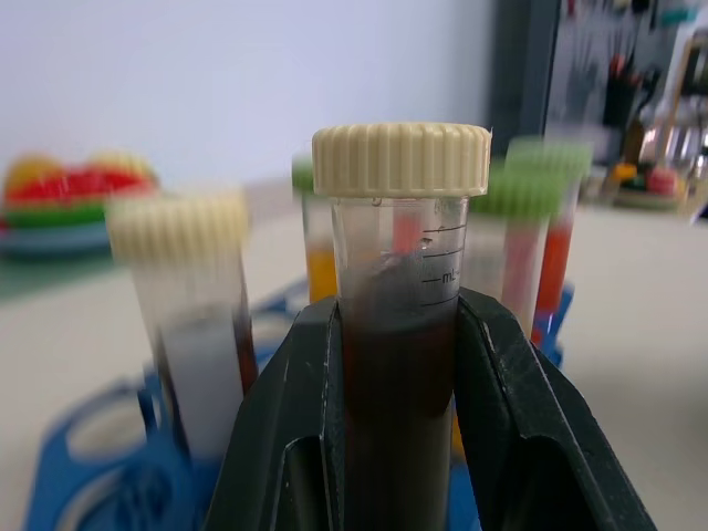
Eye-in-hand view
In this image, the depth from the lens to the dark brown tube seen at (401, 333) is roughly 3.2 in.
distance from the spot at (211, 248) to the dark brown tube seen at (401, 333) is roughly 2.5 in
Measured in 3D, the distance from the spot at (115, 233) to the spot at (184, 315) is 1.2 in.
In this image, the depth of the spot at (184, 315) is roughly 5.0 in.
